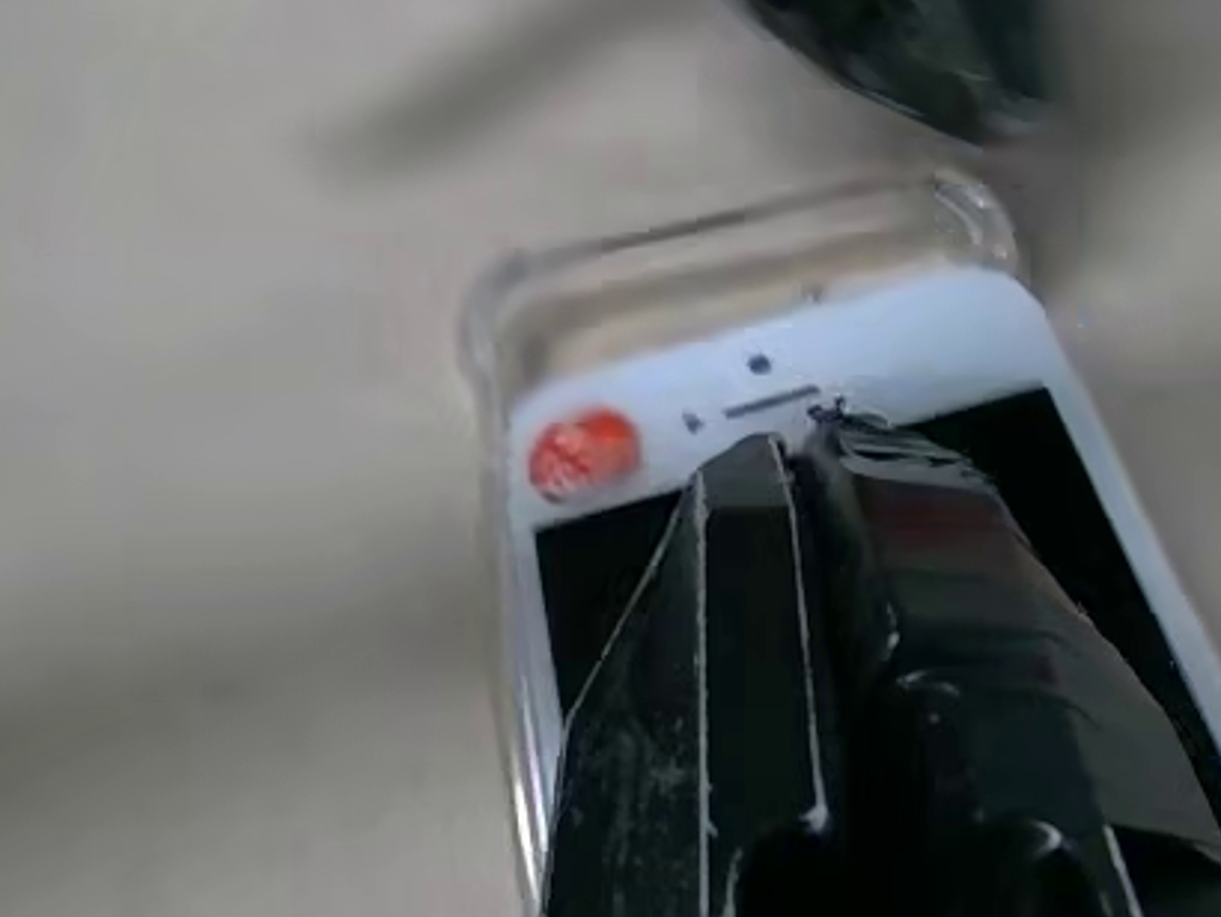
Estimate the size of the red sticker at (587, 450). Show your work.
Real span ≈ 1.1 cm
Edges: (527, 473), (636, 432)
Span in the image = √((636 − 527)² + (473 − 432)²) = 116 px
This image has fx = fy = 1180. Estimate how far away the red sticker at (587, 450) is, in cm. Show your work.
Depth = focal length × real span ÷ span in the image = 1180 × 1.1 ÷ 116 = 11.2 cm
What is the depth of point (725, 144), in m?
0.129
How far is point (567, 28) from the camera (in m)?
0.138
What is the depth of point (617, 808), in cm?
6.0
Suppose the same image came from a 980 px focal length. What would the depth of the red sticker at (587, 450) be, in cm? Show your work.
Depth = focal length × real span ÷ span in the image = 980 × 1.1 ÷ 116 = 9.3 cm
